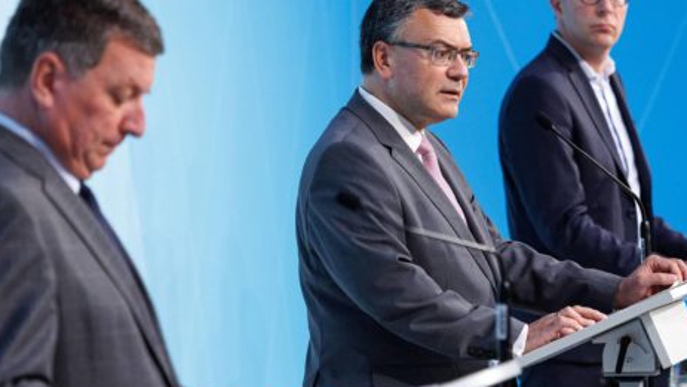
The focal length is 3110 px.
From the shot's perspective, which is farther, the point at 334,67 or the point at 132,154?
the point at 334,67

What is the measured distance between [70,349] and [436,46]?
324 centimetres

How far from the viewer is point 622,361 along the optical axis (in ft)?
24.4

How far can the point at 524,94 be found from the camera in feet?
30.9

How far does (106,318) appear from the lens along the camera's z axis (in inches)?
179

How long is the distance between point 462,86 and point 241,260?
8.56ft

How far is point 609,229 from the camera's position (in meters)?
9.34

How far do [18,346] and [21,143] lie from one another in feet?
1.45

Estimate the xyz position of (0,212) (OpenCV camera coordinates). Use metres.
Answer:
(-0.48, 0.03, 4.38)

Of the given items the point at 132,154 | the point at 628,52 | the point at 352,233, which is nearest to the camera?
the point at 352,233

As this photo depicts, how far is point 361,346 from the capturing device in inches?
277

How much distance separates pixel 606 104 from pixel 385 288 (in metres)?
3.07

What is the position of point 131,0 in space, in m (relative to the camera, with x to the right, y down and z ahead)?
(-0.32, -0.29, 4.76)

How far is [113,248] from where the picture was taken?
15.6 ft

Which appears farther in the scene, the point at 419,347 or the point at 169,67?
the point at 169,67

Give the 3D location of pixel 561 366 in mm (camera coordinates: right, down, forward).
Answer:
(634, 505, 9033)

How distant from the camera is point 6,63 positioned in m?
4.65

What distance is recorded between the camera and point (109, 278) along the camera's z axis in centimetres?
464

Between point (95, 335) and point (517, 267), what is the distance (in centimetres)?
352

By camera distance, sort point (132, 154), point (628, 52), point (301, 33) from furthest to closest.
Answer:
point (628, 52) > point (301, 33) > point (132, 154)

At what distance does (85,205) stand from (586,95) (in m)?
4.99

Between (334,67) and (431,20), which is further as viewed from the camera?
(334,67)

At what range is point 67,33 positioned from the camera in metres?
4.58
